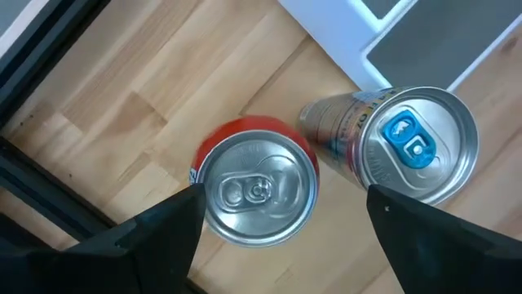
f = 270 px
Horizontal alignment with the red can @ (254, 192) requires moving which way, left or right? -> left
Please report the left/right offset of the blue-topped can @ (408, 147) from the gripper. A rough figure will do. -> right 5 cm
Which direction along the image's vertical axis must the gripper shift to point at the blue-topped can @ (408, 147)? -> up
